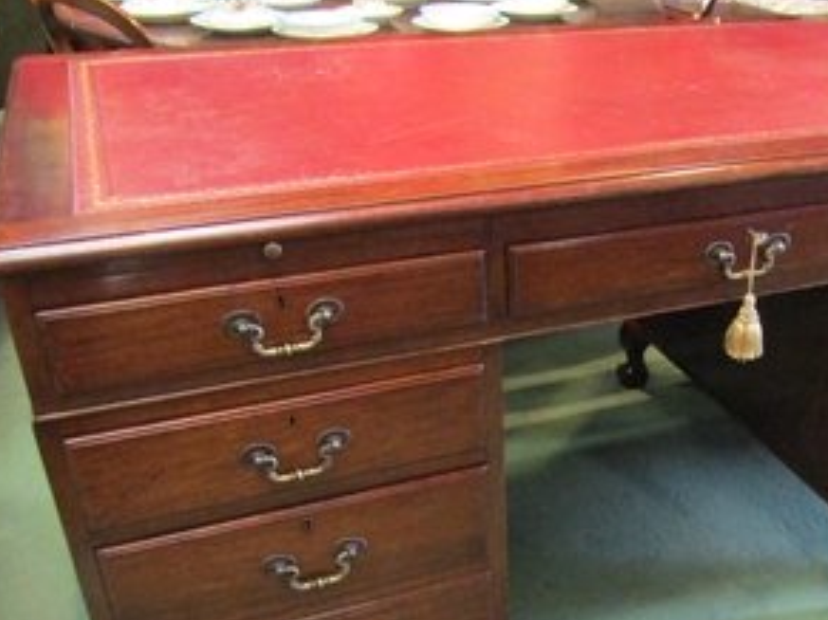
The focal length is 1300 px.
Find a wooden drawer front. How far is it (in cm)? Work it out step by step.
Position in the image: (271, 305)
Edges: (49, 356), (482, 288)
Apparent size = √((482 - 49)² + (356 - 288)²) = 438 px
Real size ≈ 47.3 cm
Depth = focal length · real size / apparent size = 1300 · 47.3 / 438 = 140.4 cm
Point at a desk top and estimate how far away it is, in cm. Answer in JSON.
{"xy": [485, 123], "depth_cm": 164.3}
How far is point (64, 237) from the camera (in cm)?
130.2
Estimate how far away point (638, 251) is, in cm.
157.2
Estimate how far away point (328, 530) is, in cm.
158.6
